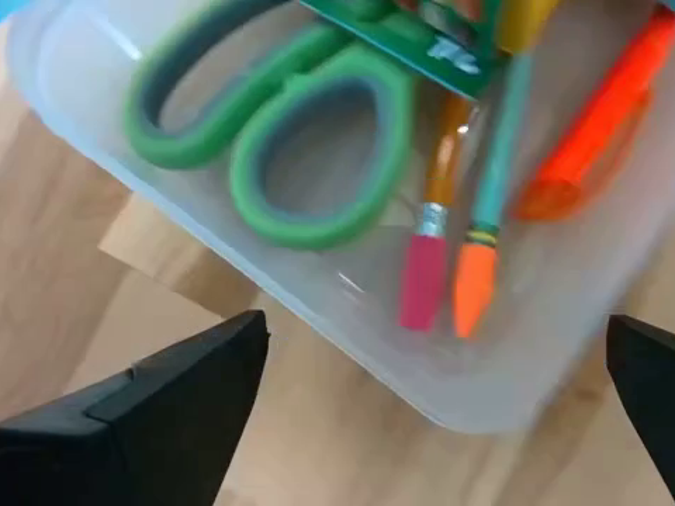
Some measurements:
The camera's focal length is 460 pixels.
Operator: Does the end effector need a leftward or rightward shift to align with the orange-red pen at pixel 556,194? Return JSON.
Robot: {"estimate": "right"}
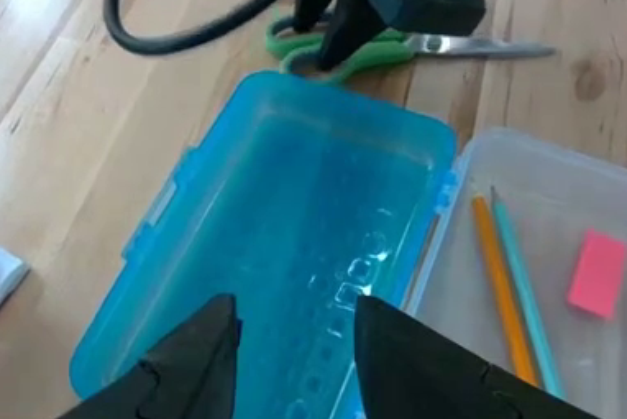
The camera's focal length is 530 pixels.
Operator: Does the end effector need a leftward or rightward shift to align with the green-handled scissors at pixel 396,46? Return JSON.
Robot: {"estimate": "right"}
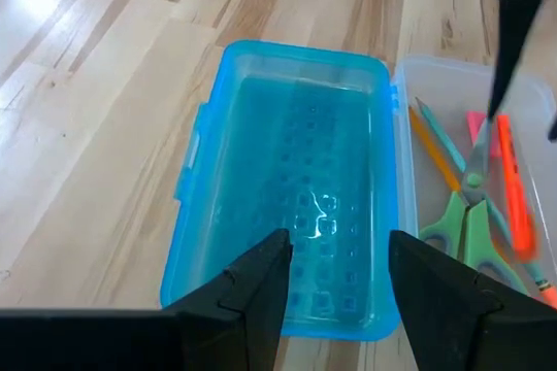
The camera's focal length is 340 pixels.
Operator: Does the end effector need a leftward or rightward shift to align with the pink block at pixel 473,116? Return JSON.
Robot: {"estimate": "right"}
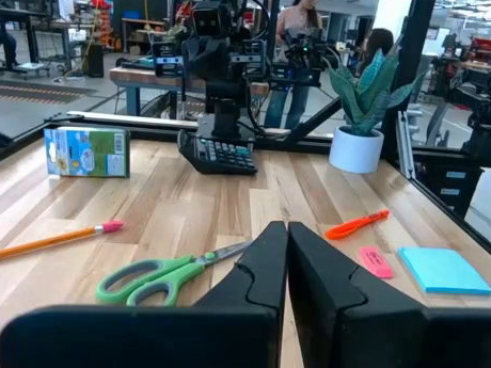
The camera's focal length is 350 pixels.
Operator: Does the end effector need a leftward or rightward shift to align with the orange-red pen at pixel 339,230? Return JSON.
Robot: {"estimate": "right"}
